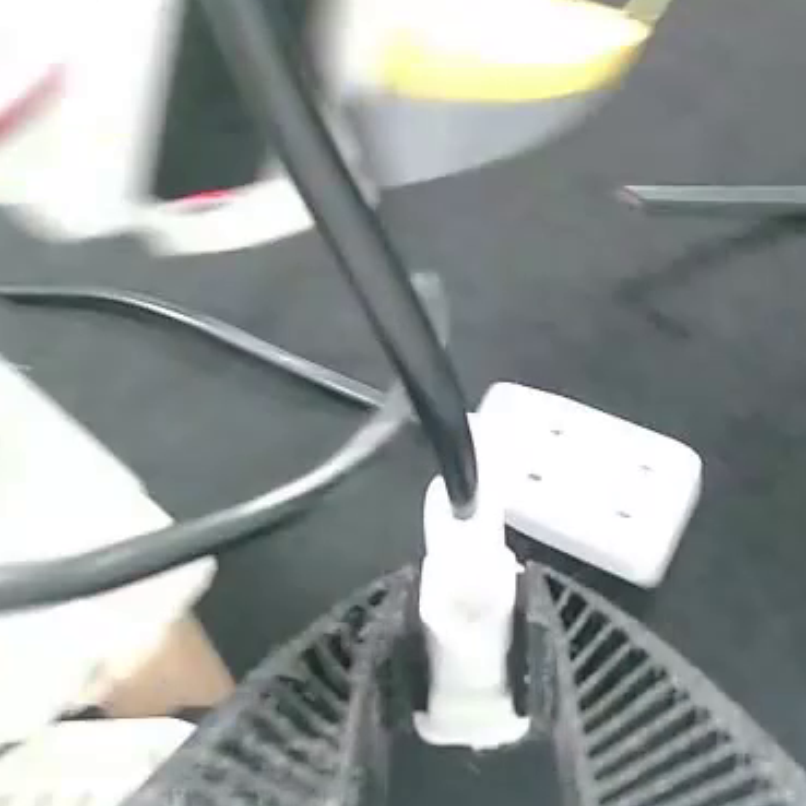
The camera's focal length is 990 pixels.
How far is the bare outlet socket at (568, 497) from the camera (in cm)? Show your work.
Real size ≈ 3.2 cm
Endpoints: (549, 544), (604, 413)
Size in the image = √((604 − 549)² + (544 − 413)²) = 142 px
Depth = focal length × real size ÷ size in the image = 990 × 3.2 ÷ 142 = 22.3 cm
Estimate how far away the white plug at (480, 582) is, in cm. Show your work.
Real size ≈ 1.2 cm
Endpoints: (420, 582), (516, 582)
Size in the image = 516 − 420 = 96 px
Depth = focal length × real size ÷ size in the image = 990 × 1.2 ÷ 96 = 12.4 cm
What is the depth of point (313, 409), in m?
0.252
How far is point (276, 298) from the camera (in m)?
0.265
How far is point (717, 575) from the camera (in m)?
0.230
